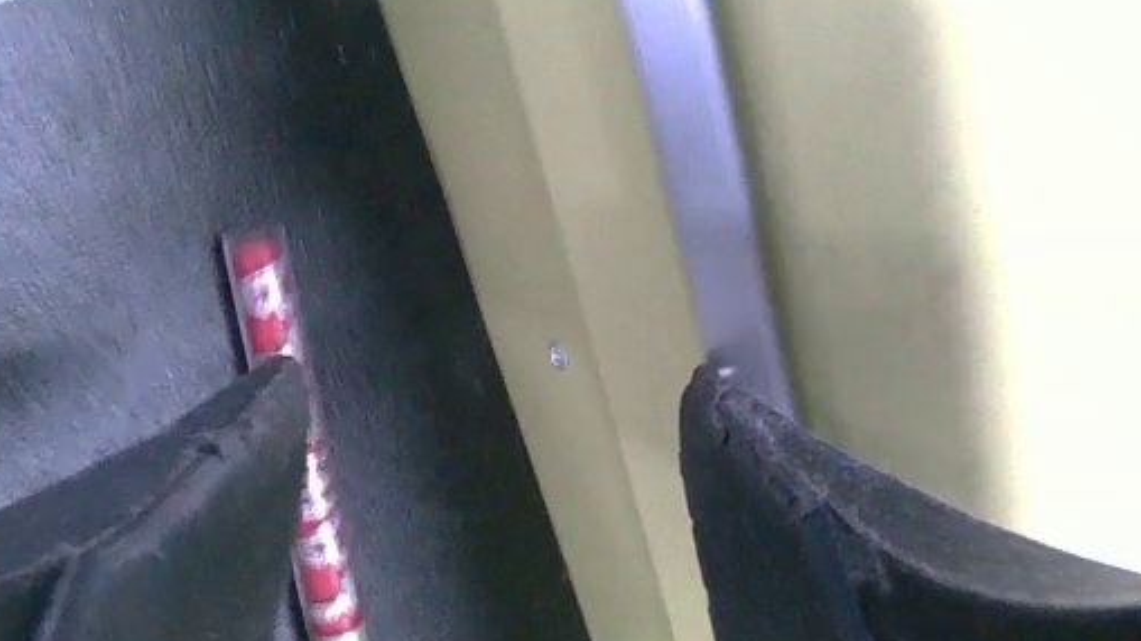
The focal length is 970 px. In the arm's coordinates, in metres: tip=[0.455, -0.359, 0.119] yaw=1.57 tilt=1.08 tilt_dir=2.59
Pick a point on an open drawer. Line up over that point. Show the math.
Open drawer: at (21, 214)
Spot straight below the gripper: (208, 339)
Gap right in the image ~ -0.036 m
Gap up in the image ~ 0.027 m
Image right, in the arm's axes = (cos(yaw), sin(yaw)) = (cos(1.57), sin(1.57)) = (0.001, 1.000)
Image up, in the arm's axes = (-sin(yaw), cos(yaw)) = (-1.000, 0.001)
Move = gap right * image right + gap up * image up = -0.036 * (0.001, 1.000) + 0.027 * (-1.000, 0.001) = (-0.027, -0.036) m
Target = tip + move = (0.455, -0.359) + (-0.027, -0.036) = (0.428, -0.395) m
Distance to move = sqrt((-0.027)**2 + (-0.036)**2) = 0.045 m
Already lined up (within 0.02 m)? 0.045 >= 0.02, so no
